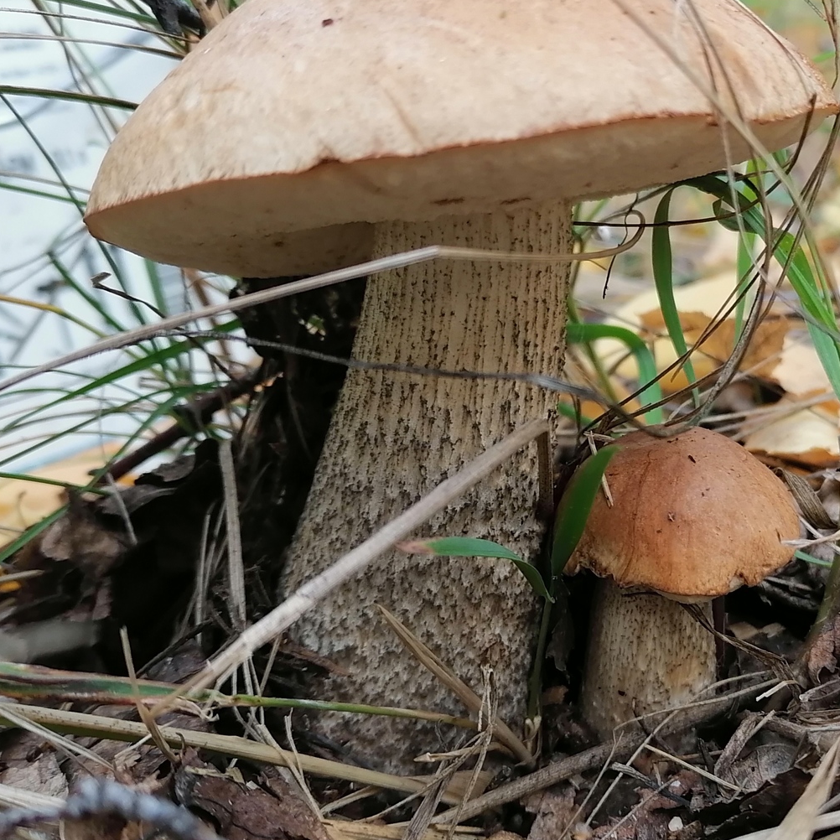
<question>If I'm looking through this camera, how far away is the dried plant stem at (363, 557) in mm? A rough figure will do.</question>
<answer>167 mm</answer>
